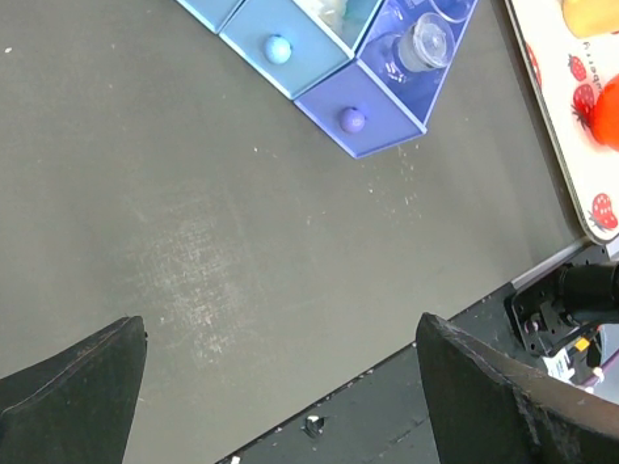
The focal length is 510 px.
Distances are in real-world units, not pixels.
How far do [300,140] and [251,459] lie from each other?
0.239 metres

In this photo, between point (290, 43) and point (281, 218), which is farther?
point (281, 218)

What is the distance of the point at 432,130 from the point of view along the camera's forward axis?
0.497 m

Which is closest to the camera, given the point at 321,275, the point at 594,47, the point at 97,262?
the point at 97,262

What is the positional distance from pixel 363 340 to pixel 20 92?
29.7cm

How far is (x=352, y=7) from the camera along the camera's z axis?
41.2cm

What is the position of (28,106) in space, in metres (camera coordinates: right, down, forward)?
(-0.166, -0.074, 0.295)

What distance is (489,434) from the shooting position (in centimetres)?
9.6

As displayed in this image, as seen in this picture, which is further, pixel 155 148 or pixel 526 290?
pixel 526 290

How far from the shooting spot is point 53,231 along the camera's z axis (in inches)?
11.49

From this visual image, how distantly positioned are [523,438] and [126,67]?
0.327 metres

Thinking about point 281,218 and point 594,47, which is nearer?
point 281,218

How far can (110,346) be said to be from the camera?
11.5 centimetres

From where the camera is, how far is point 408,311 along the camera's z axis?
44.4 centimetres

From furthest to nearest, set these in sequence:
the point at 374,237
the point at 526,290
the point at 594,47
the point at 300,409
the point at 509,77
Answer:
the point at 594,47
the point at 509,77
the point at 526,290
the point at 374,237
the point at 300,409

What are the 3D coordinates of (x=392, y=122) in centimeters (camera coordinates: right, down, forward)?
(6.0, -7.9, 38.1)

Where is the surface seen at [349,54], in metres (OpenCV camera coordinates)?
(0.026, -0.115, 0.343)

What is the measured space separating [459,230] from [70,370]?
444 millimetres

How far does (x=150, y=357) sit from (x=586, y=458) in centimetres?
28.7

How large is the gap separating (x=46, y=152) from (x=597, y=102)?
0.618 metres

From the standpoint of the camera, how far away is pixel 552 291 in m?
0.547

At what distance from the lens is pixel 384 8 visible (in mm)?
413

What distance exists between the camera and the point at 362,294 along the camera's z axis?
41.8 centimetres
